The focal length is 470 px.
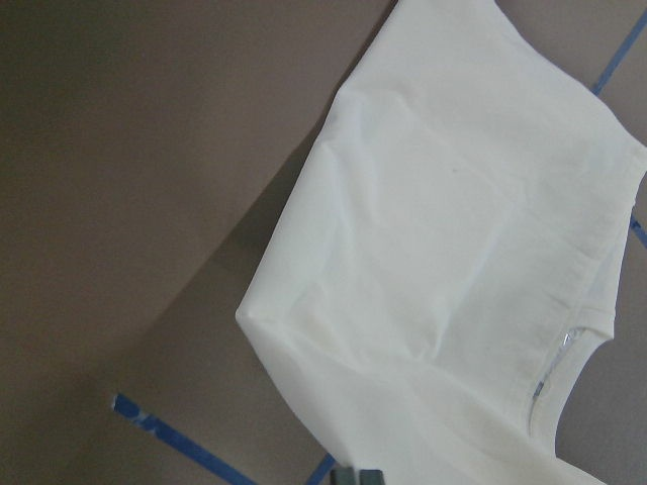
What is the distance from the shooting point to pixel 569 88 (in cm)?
41.6

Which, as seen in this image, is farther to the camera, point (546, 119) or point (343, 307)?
point (546, 119)

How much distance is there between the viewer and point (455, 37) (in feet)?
1.232

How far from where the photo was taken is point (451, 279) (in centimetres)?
36.6

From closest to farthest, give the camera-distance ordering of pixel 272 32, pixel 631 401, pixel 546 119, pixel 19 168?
pixel 19 168
pixel 272 32
pixel 546 119
pixel 631 401

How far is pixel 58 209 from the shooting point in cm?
27.8

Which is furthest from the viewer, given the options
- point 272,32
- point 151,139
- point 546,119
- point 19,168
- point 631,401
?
point 631,401

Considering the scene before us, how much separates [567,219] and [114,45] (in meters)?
0.383

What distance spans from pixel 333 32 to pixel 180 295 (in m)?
0.216

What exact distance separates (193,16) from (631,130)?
0.412m

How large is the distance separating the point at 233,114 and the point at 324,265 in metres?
0.120

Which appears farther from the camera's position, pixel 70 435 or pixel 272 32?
pixel 272 32

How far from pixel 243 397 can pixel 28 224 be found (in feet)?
0.558

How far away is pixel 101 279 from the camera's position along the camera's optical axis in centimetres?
28.7

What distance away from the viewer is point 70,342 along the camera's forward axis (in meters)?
0.281

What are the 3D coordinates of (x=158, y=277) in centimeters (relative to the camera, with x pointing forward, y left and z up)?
(29.9, 10.5, -2.0)

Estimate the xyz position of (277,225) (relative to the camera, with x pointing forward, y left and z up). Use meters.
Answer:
(0.304, 0.030, 0.013)

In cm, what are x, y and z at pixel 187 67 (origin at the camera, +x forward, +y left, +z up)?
(30.5, 8.9, 11.6)

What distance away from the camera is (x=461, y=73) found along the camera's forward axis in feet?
1.240

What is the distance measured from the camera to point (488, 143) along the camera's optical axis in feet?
1.270

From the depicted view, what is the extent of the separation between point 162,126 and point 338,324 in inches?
6.73

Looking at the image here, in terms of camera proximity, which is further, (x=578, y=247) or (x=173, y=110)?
(x=578, y=247)

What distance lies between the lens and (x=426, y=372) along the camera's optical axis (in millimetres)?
345
